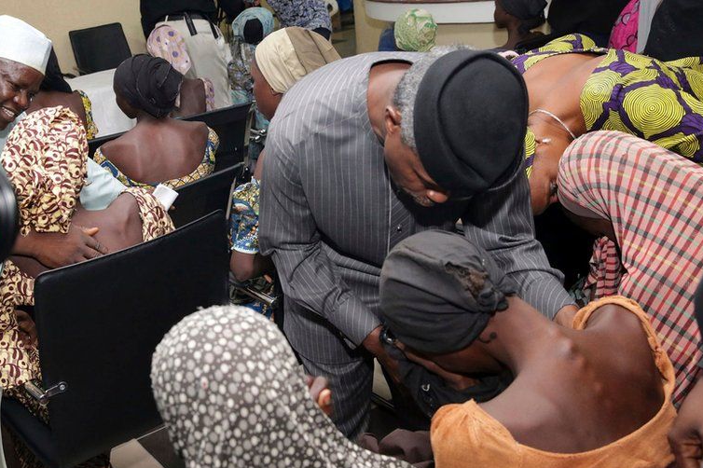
**How far is the head scarf with circles pattern @ (264, 423) to the man in grey pinstripe suit @ (388, 194), in m?**
approx. 0.71 m

